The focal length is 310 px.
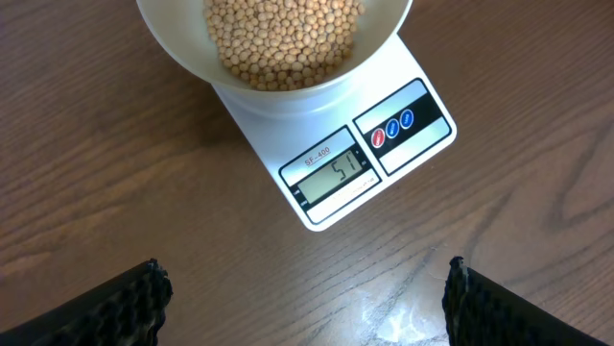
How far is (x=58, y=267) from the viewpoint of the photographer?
0.264 metres

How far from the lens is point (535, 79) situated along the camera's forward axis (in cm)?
27.9

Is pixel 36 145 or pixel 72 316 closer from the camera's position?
pixel 72 316

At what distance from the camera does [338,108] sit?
252 millimetres

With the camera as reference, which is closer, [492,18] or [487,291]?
[487,291]

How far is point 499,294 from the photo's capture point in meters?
0.077

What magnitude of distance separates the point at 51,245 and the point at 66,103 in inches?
4.92

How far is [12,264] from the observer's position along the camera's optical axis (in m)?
0.264

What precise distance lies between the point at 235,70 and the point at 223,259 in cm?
15.4

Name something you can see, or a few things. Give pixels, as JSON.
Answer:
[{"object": "bowl", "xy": [193, 52]}]

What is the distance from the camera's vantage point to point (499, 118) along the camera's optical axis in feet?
0.905

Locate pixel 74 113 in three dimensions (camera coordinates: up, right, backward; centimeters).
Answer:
(5.3, -20.9, -27.4)

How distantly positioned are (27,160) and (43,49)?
100mm

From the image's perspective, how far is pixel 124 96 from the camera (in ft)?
0.903

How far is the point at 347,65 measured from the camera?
0.218 metres

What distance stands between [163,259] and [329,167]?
162mm

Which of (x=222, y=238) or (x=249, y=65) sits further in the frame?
(x=222, y=238)

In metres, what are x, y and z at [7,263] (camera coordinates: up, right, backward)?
(-0.077, -0.258, -0.264)
